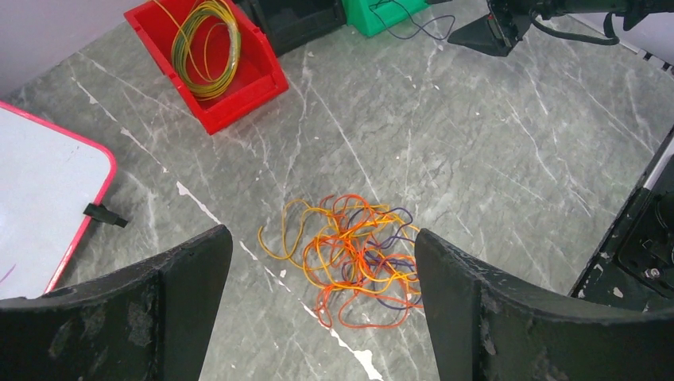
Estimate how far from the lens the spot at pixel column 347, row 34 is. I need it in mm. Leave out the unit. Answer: 517
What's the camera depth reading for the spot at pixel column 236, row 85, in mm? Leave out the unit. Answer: 469
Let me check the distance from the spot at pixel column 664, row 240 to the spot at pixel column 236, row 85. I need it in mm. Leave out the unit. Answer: 565
